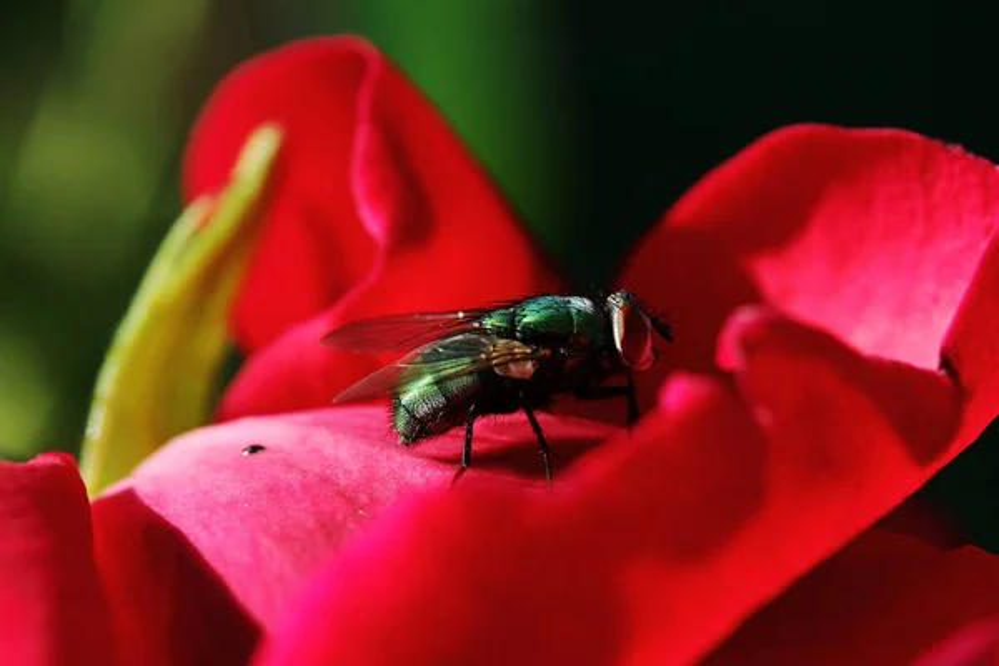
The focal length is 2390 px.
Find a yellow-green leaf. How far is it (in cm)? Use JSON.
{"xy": [177, 327], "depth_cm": 7.2}
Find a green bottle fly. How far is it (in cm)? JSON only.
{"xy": [503, 362], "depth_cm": 6.6}
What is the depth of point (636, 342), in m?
0.066
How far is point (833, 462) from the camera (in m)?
0.051
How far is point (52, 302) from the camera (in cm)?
9.6
